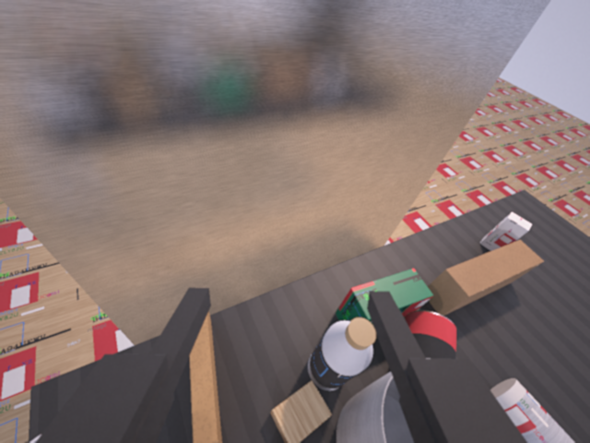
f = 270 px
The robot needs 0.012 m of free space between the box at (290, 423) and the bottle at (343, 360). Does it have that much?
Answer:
nope
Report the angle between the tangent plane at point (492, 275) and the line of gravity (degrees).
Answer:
90
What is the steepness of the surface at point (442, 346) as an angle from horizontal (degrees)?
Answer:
6
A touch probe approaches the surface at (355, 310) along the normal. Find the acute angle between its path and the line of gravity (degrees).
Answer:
90
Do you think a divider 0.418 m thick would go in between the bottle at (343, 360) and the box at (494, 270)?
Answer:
nope
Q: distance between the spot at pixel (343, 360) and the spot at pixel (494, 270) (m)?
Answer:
0.341
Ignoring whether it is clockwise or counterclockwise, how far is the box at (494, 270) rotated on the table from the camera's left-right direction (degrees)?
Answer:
24
